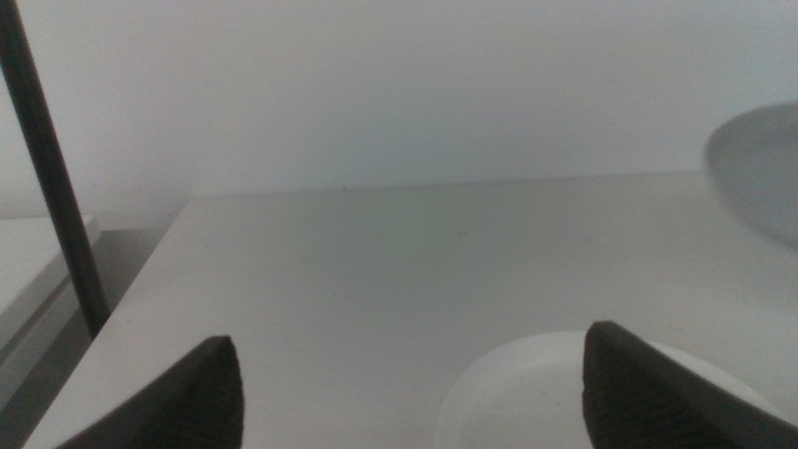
Work out whether, in its camera frame, the gripper shifts up or down to point straight at the white bowl near (548, 399).
Needs to go down.
After going 30 cm forward, am I still short of the white bowl near (548, 399)? (Y/N)
N.
Advance the TCP 70 cm along its approach direction: would it remain short of the dark upright rod near (51, 175)? (Y/N)
N.
Would the gripper have to move left or right to meet the white bowl near (548, 399)?
Looks like right.
Should the TCP slide left or right to align with the dark upright rod near (51, 175)?
Left for the dark upright rod near (51, 175).
